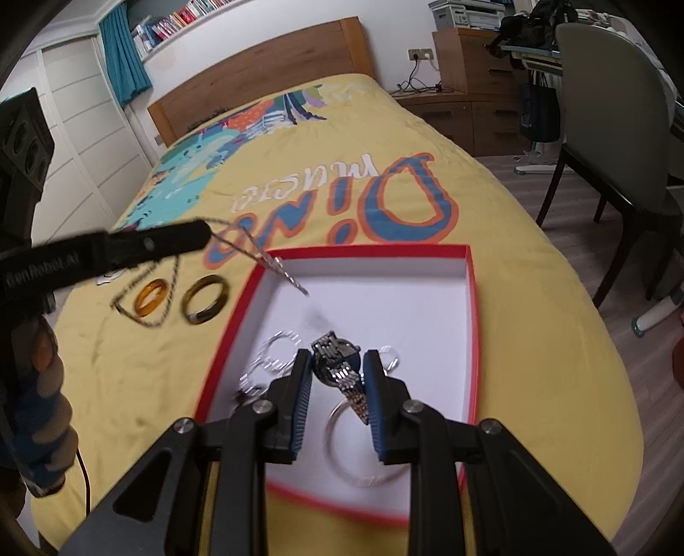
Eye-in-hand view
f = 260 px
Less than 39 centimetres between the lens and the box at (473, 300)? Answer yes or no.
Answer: yes
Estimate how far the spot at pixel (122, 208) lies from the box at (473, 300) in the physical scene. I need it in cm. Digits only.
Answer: 202.5
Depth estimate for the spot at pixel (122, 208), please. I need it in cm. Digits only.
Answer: 129.3
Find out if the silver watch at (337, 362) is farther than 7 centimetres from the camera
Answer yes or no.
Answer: yes
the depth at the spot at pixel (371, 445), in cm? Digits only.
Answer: 16.2
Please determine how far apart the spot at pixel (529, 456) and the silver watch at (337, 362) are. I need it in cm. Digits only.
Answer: 8.8
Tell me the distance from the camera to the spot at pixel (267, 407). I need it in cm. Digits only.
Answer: 7.3
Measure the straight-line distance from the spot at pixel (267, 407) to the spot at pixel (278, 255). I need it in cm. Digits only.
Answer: 21.2
